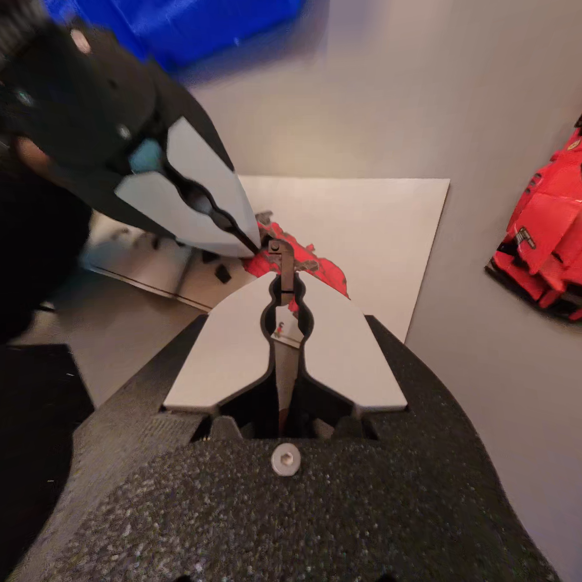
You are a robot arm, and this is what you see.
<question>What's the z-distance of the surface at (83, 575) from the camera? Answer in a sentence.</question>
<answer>That's 3.7 cm.</answer>
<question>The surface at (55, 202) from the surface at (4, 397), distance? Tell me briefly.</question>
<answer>Estimated: 17.7 cm.</answer>
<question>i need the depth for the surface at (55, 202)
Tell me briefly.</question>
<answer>About 22.9 cm from the camera.</answer>
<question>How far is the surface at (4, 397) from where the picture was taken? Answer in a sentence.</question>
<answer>Its depth is about 21.1 cm.</answer>
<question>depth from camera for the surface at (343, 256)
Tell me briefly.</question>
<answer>16.4 cm from the camera.</answer>
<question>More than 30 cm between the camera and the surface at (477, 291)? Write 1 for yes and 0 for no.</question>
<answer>0</answer>
